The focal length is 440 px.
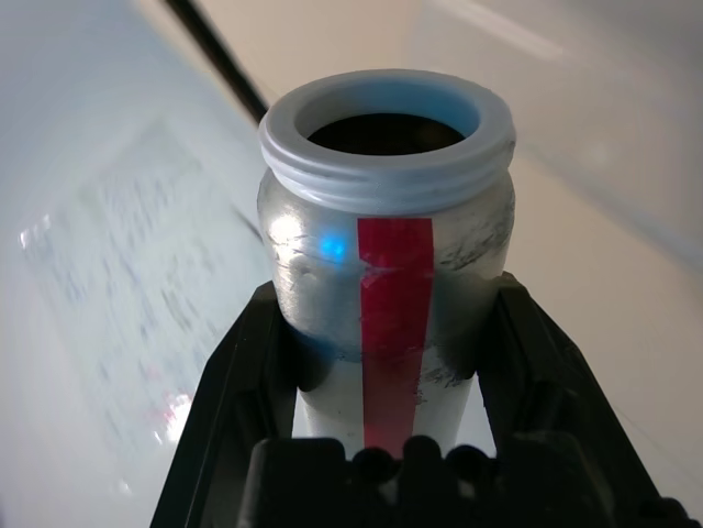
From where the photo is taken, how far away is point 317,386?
10.0cm

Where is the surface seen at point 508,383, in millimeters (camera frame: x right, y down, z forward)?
(32, 24, 88)

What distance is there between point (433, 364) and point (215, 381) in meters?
0.04

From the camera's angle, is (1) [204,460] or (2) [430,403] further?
(2) [430,403]

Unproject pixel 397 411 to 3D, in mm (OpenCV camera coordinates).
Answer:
(10, 33, 97)

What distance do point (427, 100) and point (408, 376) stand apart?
58 mm

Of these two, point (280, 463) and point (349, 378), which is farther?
point (349, 378)

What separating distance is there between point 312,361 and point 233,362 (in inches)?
0.69

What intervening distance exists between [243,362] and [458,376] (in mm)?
48

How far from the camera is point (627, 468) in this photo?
0.06 m

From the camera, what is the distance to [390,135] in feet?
0.32

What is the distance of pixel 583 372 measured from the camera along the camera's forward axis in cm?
7.8

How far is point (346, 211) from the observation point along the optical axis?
70 millimetres

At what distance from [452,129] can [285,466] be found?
0.234 feet

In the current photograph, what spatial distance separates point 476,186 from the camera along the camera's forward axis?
0.231 ft

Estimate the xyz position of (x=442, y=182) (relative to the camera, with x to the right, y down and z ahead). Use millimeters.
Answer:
(14, -13, 66)

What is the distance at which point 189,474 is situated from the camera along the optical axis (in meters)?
0.07

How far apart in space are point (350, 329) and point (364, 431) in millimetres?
34

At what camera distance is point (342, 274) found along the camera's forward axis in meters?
0.07

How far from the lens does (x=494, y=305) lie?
97 millimetres

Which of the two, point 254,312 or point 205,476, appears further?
point 254,312
